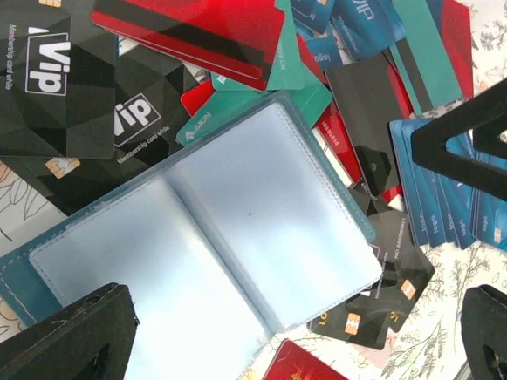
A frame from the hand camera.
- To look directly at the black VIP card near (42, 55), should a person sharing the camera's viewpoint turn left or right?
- Left
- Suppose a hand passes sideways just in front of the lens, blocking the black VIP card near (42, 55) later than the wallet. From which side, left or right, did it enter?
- Right
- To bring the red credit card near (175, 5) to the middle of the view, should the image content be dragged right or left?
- Right
